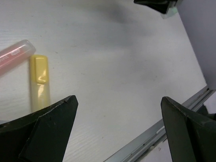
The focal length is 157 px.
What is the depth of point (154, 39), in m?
0.478
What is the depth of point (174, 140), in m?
0.110
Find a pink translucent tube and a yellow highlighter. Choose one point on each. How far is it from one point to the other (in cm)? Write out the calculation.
Pink translucent tube: at (15, 55), depth ≈ 20.9 cm
Yellow highlighter: at (39, 78), depth ≈ 21.8 cm
Difference in the image plane ≈ 4.2 cm
Depth difference = 21.8 − 20.9 = 0.9 cm
Total distance = √(difference in the image plane² + depth difference²) = √(4.2² + 0.9²) = 4.3 cm
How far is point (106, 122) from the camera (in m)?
0.288
